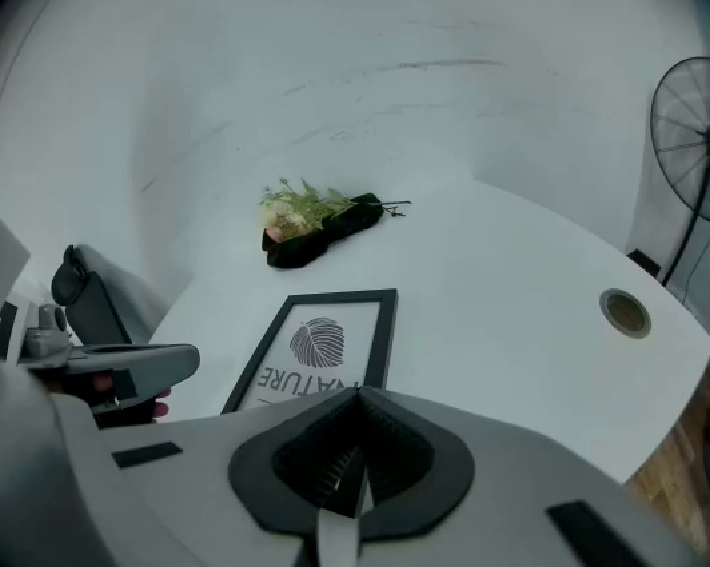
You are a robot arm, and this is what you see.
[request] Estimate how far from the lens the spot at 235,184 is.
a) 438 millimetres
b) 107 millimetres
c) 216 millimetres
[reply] a
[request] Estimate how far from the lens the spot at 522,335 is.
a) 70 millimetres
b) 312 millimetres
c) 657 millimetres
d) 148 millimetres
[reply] d
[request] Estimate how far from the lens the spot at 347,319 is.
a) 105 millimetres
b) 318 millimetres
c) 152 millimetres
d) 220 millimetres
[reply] d
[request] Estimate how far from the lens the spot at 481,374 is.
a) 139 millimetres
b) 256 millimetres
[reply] a
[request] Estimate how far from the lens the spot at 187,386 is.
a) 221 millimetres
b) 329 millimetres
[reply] a
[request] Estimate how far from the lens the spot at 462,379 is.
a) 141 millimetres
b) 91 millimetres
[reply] a
